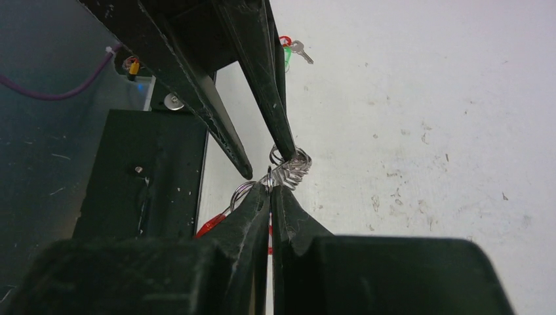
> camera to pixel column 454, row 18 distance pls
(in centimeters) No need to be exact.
55 centimeters
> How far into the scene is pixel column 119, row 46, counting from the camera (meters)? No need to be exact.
0.44 meters
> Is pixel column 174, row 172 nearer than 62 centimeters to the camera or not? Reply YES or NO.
YES
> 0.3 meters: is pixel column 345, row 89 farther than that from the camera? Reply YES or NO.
YES
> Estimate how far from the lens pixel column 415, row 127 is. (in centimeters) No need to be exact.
43 centimeters
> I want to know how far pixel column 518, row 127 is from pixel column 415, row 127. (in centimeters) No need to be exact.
18 centimeters
